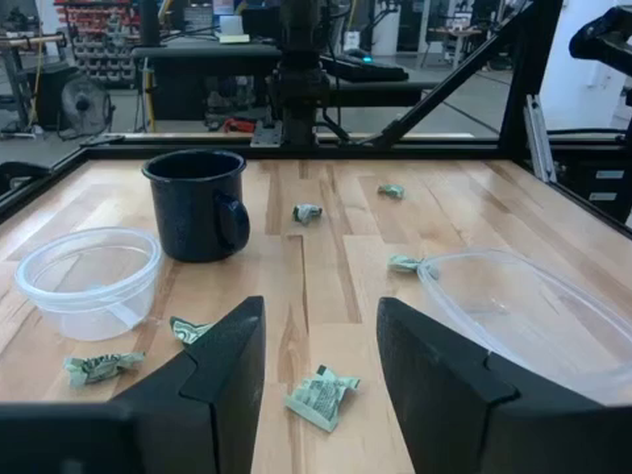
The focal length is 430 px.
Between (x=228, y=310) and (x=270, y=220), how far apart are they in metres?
0.17

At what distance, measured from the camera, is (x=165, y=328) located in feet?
1.12

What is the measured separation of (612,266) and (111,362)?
48.6cm

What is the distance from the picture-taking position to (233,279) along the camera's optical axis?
409 millimetres

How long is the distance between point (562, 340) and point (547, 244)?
0.565 feet

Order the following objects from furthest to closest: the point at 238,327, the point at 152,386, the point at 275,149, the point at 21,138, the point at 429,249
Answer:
the point at 21,138, the point at 275,149, the point at 429,249, the point at 238,327, the point at 152,386

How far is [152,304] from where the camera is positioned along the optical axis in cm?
36.9

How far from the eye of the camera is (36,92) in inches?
123.88

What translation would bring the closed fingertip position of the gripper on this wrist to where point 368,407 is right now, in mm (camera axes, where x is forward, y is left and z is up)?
(173, -32, -92)

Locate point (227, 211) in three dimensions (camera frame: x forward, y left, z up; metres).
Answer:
(0.397, 0.084, 0.024)

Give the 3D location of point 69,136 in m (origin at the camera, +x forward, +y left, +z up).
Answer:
(3.233, 1.958, 0.800)

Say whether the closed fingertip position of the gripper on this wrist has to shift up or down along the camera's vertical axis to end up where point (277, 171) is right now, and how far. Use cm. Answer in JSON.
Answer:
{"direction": "up", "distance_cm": 12.1}

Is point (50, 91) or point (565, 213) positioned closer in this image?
point (565, 213)

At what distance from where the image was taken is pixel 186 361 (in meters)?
0.07

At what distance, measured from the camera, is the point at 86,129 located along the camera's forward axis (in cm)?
323.9

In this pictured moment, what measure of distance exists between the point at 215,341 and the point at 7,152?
3.65m

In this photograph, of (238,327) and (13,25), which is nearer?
(238,327)

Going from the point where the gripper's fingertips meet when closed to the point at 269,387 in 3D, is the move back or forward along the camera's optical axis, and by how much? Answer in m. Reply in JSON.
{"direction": "forward", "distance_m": 0.185}

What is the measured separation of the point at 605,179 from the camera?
803mm

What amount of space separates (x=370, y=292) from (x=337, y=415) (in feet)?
0.47

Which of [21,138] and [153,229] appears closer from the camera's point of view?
[153,229]

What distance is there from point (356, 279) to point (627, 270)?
279mm

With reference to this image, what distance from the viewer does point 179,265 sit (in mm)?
422

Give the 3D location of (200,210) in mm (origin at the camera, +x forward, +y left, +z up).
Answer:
(385, 106, 25)

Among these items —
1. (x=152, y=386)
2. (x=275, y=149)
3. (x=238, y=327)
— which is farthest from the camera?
(x=275, y=149)

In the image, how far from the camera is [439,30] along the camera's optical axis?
3743mm

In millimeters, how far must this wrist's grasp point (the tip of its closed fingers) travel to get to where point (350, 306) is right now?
277
